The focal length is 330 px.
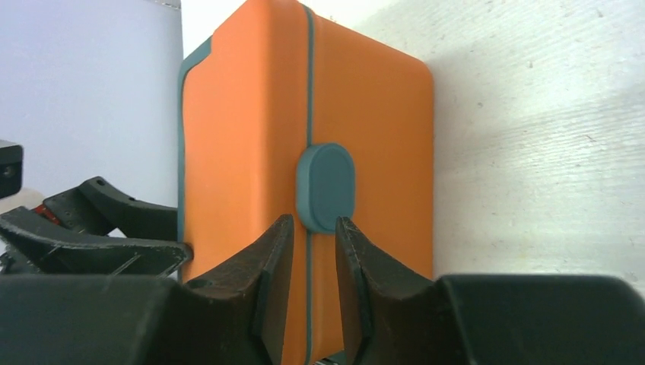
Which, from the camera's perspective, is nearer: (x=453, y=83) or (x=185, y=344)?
(x=185, y=344)

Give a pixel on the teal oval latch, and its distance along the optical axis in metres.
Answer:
(325, 186), 0.172 metres

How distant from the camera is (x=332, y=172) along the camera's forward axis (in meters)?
0.175

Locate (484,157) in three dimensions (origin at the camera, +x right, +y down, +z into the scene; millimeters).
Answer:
(114, -17, 229)

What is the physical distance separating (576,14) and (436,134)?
10.8cm

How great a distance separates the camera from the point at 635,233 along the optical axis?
0.168 metres

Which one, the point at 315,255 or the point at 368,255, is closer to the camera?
the point at 368,255

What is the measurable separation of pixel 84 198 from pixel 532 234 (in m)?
0.348

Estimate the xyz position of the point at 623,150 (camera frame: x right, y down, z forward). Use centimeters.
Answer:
(16.0, -1.7, 17.2)

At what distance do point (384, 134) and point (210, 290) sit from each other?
0.563 feet

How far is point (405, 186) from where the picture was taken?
9.14 inches

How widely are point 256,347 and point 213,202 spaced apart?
6.01 inches

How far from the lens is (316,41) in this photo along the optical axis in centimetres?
18.0

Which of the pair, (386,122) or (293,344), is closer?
(293,344)

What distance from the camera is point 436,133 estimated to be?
0.258m

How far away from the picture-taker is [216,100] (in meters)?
0.204

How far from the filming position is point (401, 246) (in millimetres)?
228

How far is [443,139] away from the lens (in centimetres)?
25.3
